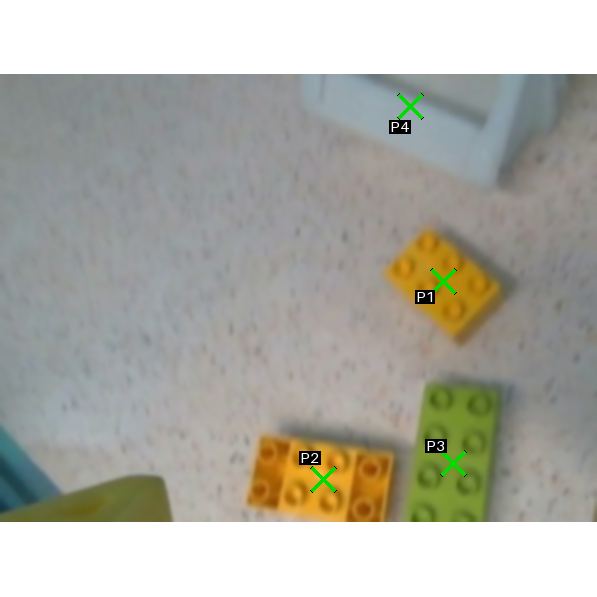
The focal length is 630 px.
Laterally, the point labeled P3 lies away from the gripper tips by 3cm right.
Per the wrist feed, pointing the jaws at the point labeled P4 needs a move up.
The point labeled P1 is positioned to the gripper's right.
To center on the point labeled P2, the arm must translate left.
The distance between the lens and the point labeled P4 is 30cm.
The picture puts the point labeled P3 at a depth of 26cm.
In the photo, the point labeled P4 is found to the right of the gripper.
